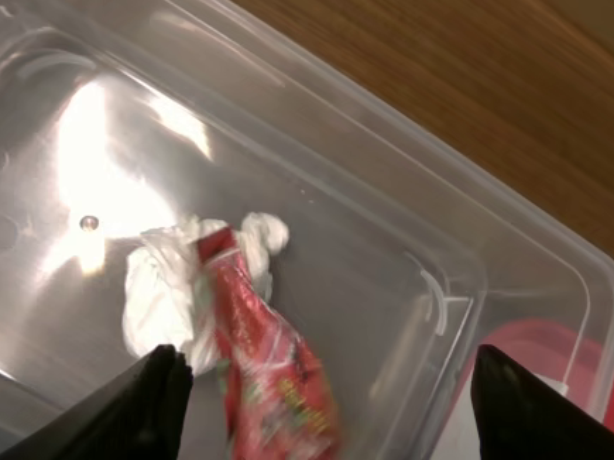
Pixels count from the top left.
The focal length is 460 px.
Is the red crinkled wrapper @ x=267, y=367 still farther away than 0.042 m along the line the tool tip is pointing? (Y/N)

Y

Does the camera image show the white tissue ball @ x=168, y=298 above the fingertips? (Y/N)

Y

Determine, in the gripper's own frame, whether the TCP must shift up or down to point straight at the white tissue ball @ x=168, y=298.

down

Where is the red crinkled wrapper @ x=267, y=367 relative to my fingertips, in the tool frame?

left by 0.027 m; down by 0.075 m; forward by 0.075 m

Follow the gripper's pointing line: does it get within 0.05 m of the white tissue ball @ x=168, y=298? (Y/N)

N

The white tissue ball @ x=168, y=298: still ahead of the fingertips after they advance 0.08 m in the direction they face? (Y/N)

Y

